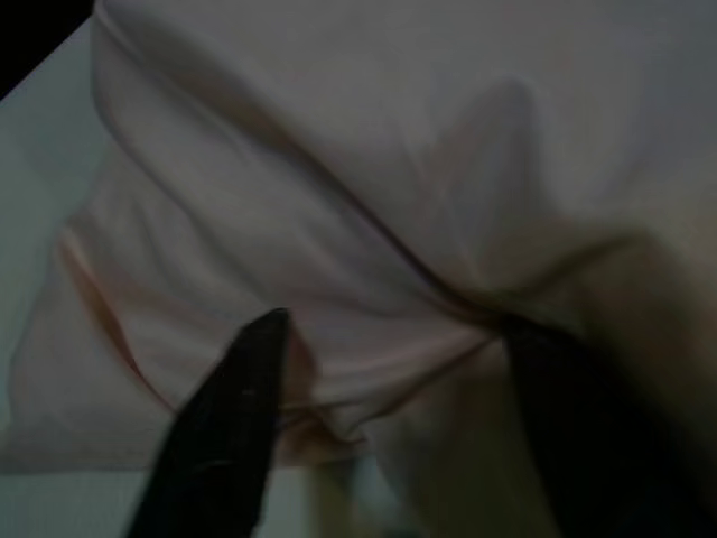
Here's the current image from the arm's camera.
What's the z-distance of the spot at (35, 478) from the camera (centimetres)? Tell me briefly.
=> The estimated depth of the spot at (35, 478) from the camera is 14.0 cm.
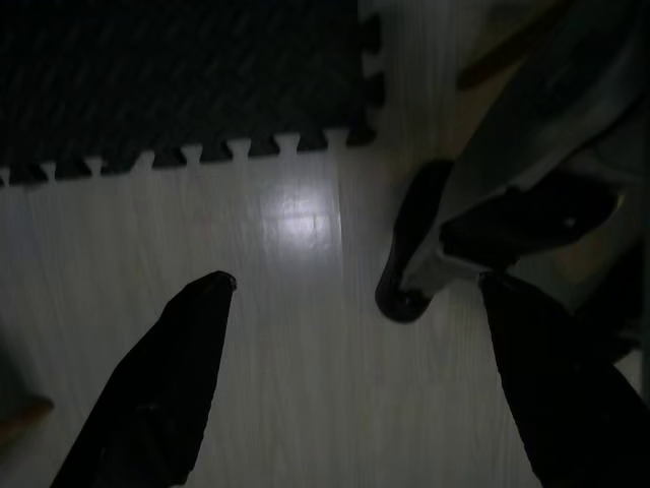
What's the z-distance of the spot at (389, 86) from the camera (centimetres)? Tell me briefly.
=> The estimated depth of the spot at (389, 86) from the camera is 48.5 cm.
